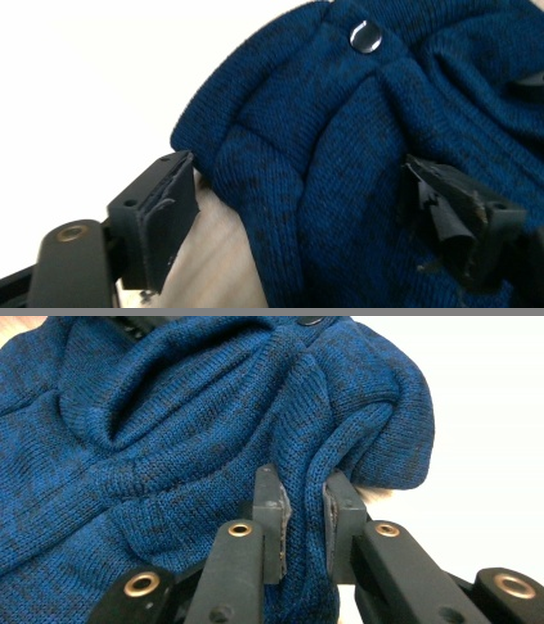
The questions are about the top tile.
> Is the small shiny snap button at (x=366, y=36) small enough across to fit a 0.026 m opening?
yes
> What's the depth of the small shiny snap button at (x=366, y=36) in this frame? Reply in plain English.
Around 0.104 m.
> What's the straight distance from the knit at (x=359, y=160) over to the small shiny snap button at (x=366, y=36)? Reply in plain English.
0.049 m or so.
